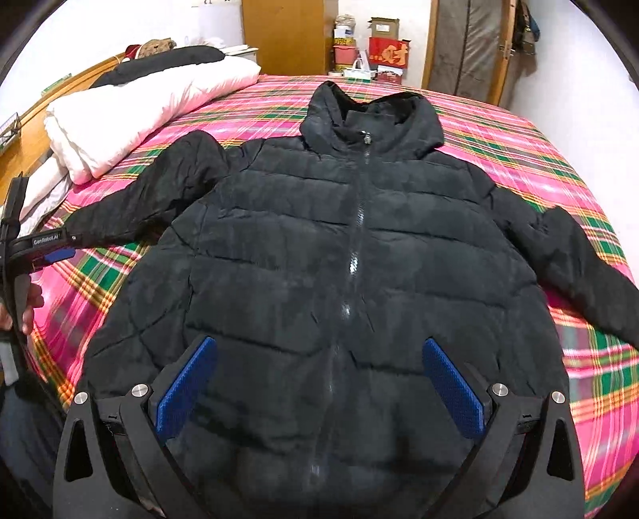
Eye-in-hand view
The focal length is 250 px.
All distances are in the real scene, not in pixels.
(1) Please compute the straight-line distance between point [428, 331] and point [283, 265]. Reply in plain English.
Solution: Around 14.1 centimetres, point to point.
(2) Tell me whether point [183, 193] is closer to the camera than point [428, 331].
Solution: no
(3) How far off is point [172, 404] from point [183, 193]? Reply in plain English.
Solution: Straight line: 28.1 centimetres.
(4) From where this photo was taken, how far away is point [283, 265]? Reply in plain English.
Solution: Around 22.7 centimetres.
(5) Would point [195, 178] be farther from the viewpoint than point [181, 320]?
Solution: yes
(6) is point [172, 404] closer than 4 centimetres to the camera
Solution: no
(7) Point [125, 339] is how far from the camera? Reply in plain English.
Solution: 17.1 centimetres or so.
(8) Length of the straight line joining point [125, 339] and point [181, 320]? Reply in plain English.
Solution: roughly 6.7 centimetres
